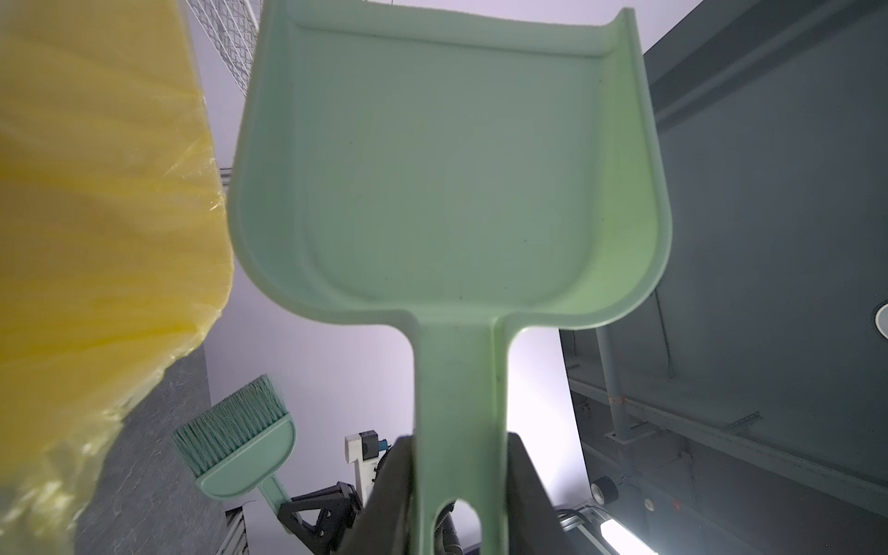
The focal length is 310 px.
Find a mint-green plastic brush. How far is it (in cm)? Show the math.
Location: (236, 444)
Endpoints: (216, 404), (278, 509)
Apparent size = sqrt((278 - 216)^2 + (509 - 404)^2) = 122 px
True size ≈ 15.4 cm
Distance = focal length * true size / apparent size = 310 * 15.4 / 122 = 39.1 cm
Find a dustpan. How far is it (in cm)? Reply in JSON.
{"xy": [448, 203], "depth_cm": 12.2}
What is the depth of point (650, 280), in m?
0.09
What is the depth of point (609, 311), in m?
0.09
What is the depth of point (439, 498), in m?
0.08
